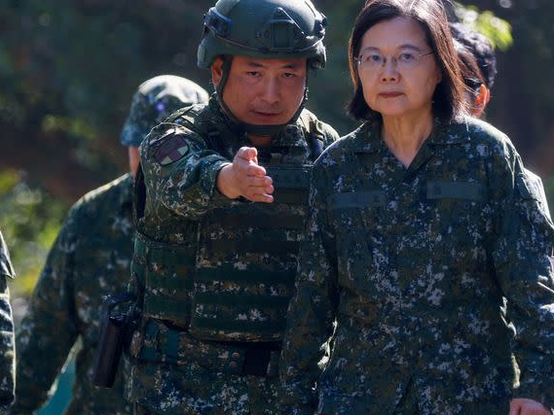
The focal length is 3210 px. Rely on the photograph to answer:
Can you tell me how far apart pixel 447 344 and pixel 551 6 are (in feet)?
56.8

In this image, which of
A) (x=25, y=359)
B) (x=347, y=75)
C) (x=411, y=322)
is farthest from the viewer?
(x=347, y=75)

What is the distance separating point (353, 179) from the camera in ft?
30.7

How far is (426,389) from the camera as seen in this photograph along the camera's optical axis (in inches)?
353

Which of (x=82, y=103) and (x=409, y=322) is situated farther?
(x=82, y=103)

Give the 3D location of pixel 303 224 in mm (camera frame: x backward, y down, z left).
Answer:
(-10382, 54, -85)

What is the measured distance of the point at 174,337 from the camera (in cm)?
1036

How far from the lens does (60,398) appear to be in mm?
22044

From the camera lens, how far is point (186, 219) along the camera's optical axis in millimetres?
10333

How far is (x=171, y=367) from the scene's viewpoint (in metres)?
10.3

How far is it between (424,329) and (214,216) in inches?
57.1

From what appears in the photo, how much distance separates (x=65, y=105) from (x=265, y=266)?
1509 centimetres

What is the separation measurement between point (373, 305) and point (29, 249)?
32921 millimetres

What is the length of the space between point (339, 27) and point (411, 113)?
46.0ft

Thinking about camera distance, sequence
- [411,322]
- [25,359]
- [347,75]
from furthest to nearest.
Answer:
[347,75]
[25,359]
[411,322]

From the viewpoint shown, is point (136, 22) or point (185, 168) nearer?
point (185, 168)

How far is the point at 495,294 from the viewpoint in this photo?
919cm

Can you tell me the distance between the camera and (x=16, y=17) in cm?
2390

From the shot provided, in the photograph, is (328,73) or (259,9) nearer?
(259,9)

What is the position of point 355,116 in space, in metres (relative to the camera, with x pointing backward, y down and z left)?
(-9.69, -0.28, -0.24)

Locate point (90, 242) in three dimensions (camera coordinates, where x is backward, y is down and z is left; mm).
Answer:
(-13495, 147, 785)

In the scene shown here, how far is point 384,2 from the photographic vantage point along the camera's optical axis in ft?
31.0

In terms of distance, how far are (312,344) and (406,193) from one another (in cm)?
59
